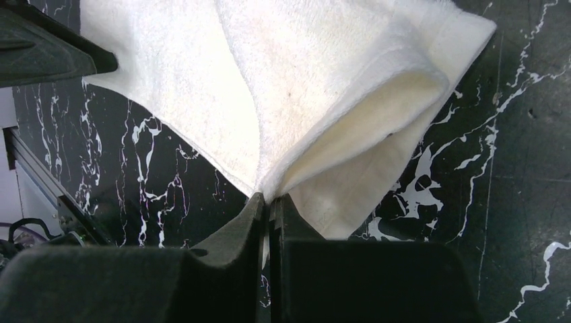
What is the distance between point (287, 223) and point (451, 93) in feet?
0.32

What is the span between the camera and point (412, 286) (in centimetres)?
3.1

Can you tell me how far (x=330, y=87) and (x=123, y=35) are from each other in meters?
0.21

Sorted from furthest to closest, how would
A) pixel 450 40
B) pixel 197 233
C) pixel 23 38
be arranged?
pixel 197 233
pixel 23 38
pixel 450 40

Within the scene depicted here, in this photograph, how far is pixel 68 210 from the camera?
0.45 meters

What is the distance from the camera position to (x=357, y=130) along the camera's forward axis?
13.1 centimetres

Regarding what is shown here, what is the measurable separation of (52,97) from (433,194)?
477 millimetres

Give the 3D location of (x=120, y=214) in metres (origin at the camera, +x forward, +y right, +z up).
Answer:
(0.363, -0.208, -0.063)

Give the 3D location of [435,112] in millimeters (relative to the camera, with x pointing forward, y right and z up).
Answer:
(138, 71, 25)

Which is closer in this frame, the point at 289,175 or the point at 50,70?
the point at 289,175

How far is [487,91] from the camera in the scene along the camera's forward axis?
4.96 inches

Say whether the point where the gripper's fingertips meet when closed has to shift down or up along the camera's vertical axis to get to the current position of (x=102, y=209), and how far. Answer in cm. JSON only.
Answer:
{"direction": "down", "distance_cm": 4.4}

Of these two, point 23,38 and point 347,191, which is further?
point 23,38

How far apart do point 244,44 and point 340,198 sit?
0.11 m

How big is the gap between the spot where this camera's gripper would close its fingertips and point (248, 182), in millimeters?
66

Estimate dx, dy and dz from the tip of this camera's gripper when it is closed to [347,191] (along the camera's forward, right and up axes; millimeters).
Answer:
(10, 42, 2)

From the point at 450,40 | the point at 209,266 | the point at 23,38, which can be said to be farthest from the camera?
the point at 23,38

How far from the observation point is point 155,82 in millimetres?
248

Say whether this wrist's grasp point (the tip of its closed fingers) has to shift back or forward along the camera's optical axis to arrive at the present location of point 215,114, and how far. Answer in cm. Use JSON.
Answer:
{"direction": "forward", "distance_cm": 6.6}

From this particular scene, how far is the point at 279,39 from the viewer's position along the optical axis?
161mm

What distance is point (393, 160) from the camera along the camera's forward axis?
15.0cm

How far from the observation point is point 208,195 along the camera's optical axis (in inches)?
9.97

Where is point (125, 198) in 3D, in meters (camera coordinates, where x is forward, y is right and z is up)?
(0.342, -0.189, -0.040)

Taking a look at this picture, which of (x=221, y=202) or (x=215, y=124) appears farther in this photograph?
(x=221, y=202)

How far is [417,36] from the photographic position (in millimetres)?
127

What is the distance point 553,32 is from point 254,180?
0.17 meters

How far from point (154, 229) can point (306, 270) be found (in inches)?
12.97
